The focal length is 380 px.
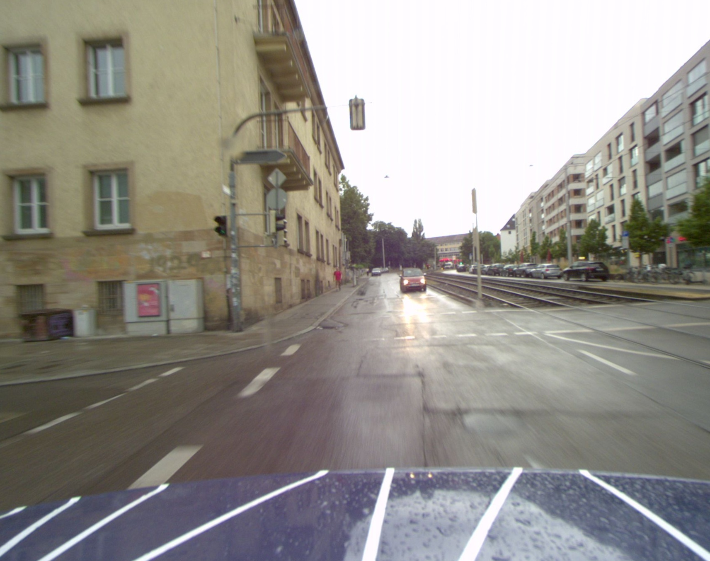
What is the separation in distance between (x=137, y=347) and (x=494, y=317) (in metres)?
10.3

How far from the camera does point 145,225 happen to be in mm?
11156

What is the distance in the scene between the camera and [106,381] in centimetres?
655

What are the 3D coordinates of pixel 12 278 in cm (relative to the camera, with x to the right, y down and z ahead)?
(-966, -5, 1181)

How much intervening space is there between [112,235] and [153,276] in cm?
160

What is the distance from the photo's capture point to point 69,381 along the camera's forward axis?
6.68 metres

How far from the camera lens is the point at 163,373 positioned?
6.99m

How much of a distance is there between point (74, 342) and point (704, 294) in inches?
1046

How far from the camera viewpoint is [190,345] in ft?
30.6

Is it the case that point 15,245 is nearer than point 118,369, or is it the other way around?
point 118,369

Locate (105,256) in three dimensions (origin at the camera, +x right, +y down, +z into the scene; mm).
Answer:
(-6901, -681, 11371)

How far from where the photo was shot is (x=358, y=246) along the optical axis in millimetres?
55055

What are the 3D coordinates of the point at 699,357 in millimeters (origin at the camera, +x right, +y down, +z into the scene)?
(6337, 1411, 6308)

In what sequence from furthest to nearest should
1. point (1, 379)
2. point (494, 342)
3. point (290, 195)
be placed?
1. point (290, 195)
2. point (494, 342)
3. point (1, 379)

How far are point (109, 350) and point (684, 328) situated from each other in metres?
14.2

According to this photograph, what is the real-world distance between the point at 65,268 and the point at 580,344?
13761 mm

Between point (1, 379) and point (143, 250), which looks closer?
point (1, 379)

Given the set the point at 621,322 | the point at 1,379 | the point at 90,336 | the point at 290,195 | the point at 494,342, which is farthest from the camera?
the point at 290,195

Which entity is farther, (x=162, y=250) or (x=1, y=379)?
(x=162, y=250)

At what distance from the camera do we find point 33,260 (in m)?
11.7

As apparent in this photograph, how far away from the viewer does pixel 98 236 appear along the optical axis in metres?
11.3

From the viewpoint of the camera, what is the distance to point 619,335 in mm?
8744

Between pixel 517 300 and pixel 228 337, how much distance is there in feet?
46.9
